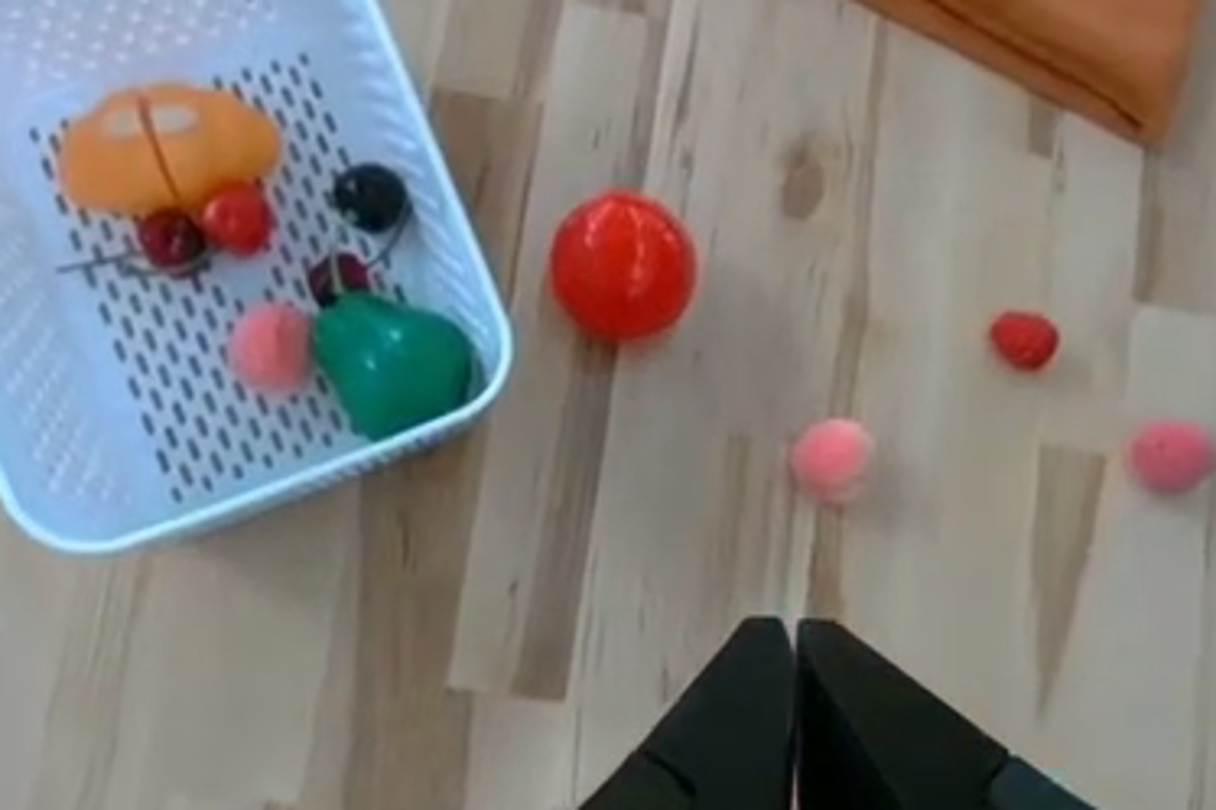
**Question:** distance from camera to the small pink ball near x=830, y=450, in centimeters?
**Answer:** The range from the camera to the small pink ball near x=830, y=450 is 40.3 centimeters.

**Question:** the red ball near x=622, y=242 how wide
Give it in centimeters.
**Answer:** Measured across, the red ball near x=622, y=242 comes to 5.1 centimeters.

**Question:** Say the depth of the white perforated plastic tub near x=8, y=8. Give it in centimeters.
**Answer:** The white perforated plastic tub near x=8, y=8 is at a depth of 34.0 centimeters.

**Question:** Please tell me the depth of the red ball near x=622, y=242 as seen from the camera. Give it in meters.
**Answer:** Relative to the camera, the red ball near x=622, y=242 sits at a depth of 0.381 meters.

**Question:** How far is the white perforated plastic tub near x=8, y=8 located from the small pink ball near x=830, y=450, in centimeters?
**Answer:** Taking depth into account, the white perforated plastic tub near x=8, y=8 and the small pink ball near x=830, y=450 are 31.6 centimeters apart.

